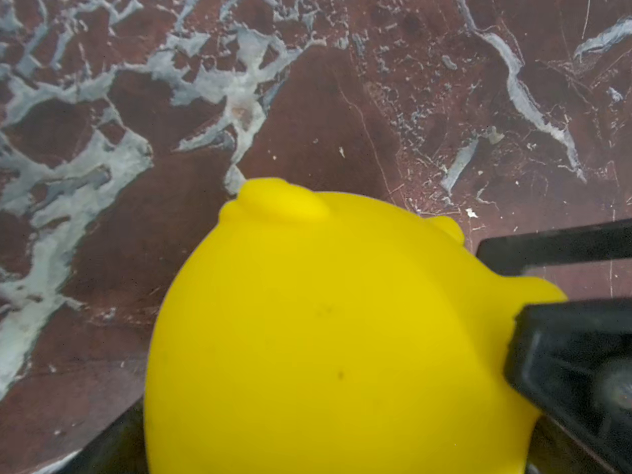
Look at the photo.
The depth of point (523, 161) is 19 cm.
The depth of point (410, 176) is 17 cm.
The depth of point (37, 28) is 12 cm.
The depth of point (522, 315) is 6 cm.
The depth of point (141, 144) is 13 cm.
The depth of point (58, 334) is 13 cm.
